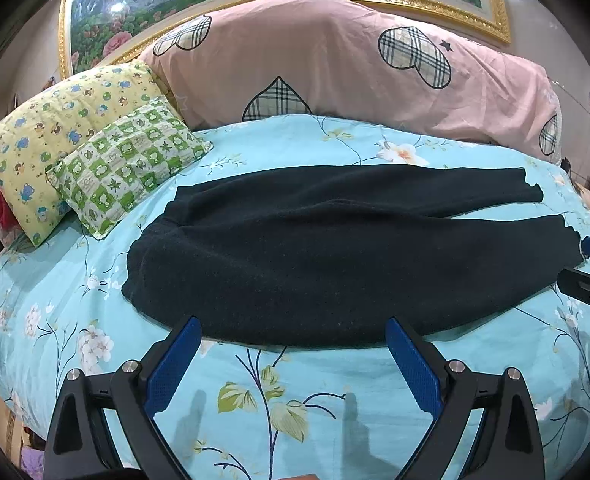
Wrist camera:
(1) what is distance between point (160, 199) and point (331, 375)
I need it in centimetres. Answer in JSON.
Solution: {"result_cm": 42.1}
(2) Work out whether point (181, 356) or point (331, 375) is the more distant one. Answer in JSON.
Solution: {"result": "point (331, 375)"}
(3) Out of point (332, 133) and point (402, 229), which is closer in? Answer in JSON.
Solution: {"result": "point (402, 229)"}
